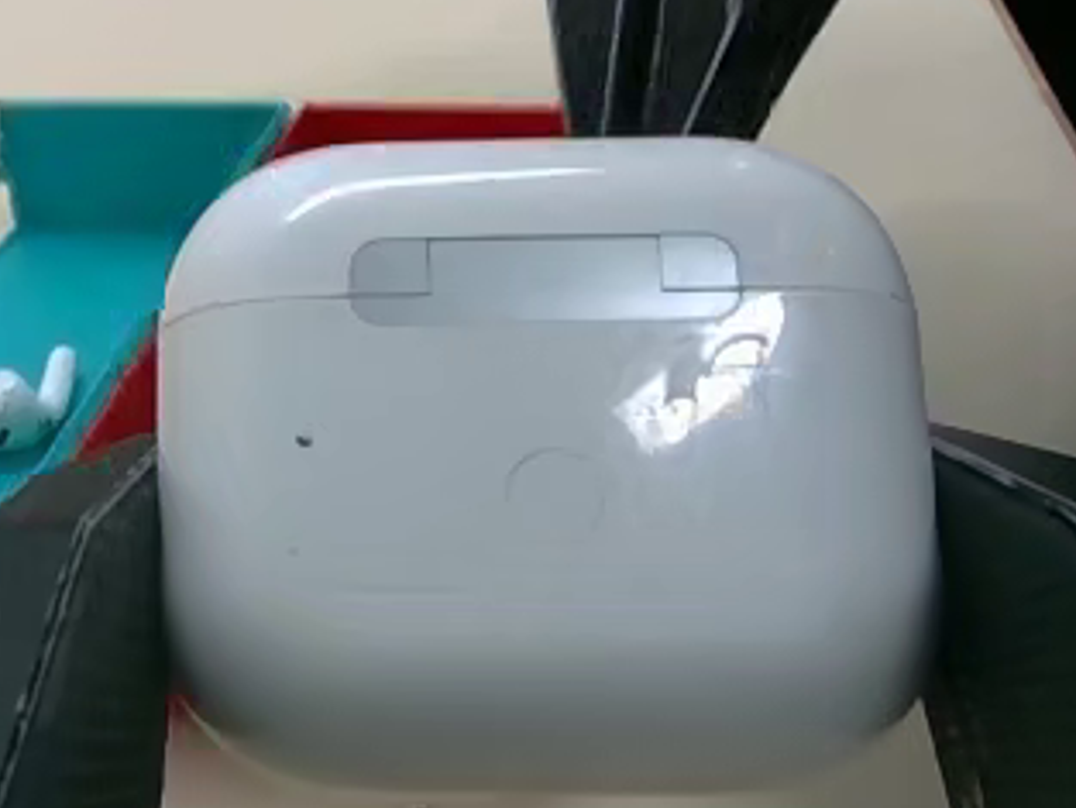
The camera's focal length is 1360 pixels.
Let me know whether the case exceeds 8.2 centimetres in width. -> no
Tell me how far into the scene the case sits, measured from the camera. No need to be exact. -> 8 centimetres
